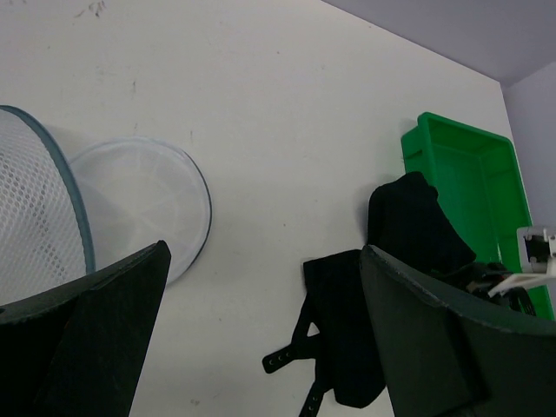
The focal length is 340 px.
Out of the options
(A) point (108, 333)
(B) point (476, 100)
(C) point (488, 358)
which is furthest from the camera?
(B) point (476, 100)

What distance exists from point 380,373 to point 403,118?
0.428 metres

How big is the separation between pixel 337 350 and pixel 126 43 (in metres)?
0.451

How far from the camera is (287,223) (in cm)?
44.7

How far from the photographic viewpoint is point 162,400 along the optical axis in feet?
1.088

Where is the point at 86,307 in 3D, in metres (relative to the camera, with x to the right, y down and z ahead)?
(-0.049, 0.025, 0.087)

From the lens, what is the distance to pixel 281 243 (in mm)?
435

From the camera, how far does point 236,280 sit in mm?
397

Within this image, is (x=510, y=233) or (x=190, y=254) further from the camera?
(x=510, y=233)

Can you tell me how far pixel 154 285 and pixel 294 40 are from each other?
1.675 ft

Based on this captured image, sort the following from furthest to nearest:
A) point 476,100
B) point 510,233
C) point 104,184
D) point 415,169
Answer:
point 476,100
point 510,233
point 415,169
point 104,184

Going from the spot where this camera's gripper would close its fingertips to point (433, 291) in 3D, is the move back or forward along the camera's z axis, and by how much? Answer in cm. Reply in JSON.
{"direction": "back", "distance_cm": 5.7}

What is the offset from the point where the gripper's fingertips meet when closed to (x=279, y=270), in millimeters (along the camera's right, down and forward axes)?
(9, 57, 275)

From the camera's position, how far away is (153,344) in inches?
13.41

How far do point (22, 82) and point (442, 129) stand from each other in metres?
0.596

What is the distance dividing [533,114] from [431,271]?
1.991 ft

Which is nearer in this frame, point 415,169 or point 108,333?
point 108,333

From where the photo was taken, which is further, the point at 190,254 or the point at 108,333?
the point at 190,254

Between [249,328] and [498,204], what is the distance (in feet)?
1.776

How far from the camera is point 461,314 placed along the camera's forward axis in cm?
7.4

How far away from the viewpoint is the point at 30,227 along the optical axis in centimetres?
29.2

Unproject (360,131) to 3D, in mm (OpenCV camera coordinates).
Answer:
(135, -128, 551)

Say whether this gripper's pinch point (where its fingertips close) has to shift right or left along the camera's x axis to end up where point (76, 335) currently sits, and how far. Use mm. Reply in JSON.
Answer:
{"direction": "left", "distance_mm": 43}

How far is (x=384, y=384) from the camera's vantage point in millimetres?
418

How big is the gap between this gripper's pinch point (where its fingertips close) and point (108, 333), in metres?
0.069

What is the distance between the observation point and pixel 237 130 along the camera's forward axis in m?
0.449

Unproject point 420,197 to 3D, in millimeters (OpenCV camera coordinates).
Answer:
(199, -18, 468)
